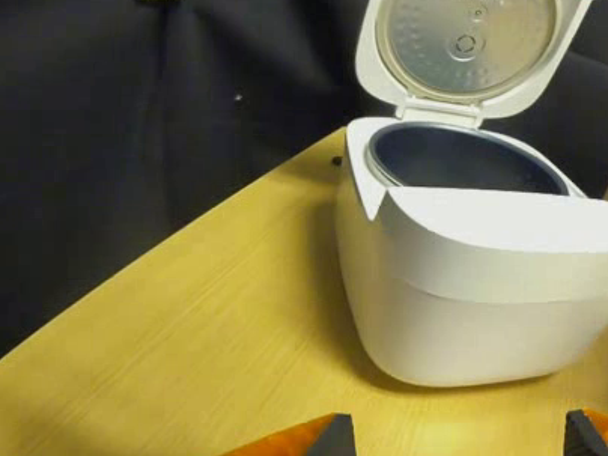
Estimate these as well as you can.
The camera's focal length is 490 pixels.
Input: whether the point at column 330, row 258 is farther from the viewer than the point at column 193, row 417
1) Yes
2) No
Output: 1
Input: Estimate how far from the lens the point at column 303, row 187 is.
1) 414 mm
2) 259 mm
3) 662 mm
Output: 3
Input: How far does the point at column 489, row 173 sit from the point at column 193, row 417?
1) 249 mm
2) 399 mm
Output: 2
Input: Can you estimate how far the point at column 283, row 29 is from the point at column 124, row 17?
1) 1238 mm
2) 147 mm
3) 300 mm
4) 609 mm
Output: 3
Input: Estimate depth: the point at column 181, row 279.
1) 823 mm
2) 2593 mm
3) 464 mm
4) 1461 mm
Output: 3
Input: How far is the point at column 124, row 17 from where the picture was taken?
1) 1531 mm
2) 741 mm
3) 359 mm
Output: 2
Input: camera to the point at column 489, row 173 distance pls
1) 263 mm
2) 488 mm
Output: 2
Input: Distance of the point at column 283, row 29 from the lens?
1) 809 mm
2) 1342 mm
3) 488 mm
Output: 1
